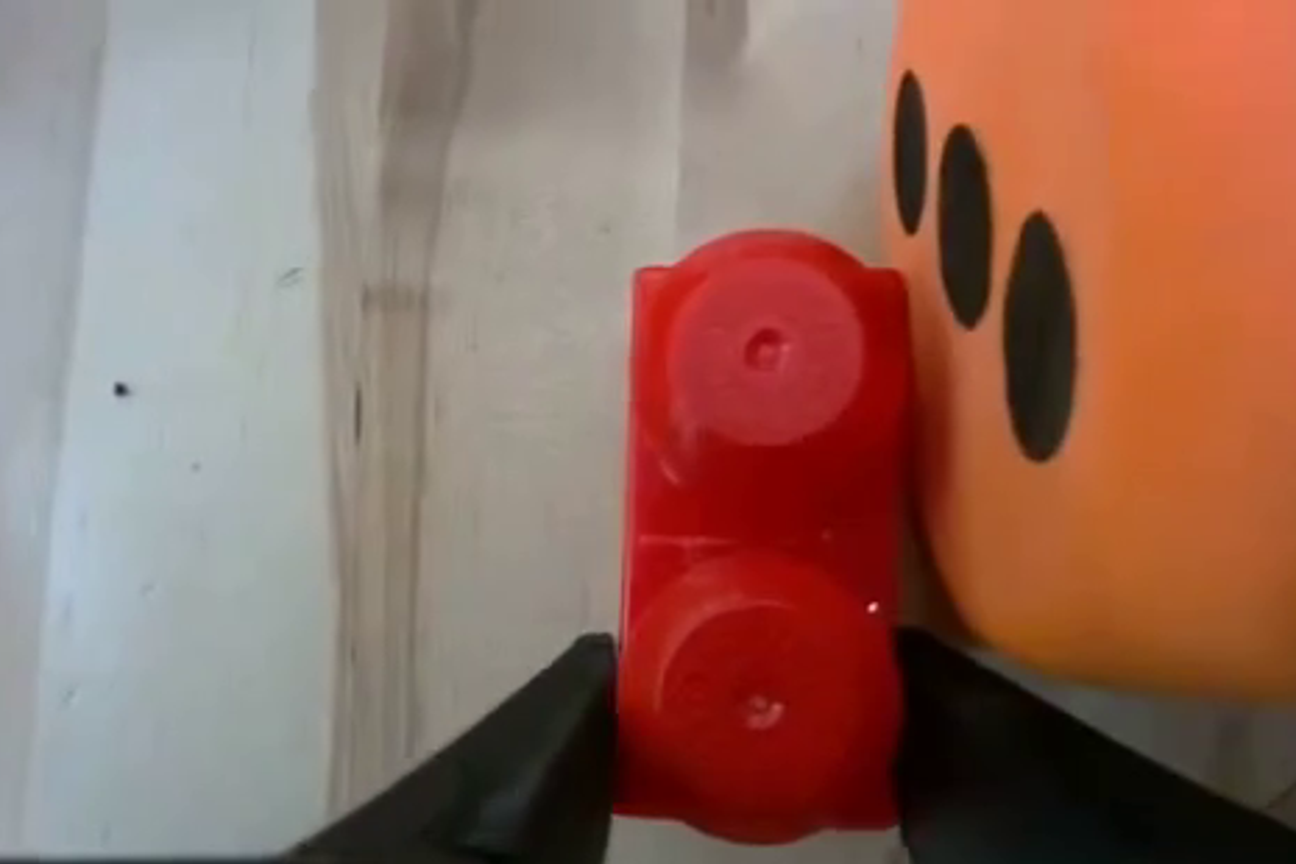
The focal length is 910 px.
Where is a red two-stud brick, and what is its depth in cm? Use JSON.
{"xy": [762, 530], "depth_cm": 9.0}
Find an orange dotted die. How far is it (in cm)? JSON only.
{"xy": [1250, 335], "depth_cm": 4.6}
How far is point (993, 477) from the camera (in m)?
0.076
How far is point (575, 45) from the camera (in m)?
0.127
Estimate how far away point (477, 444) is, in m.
0.123
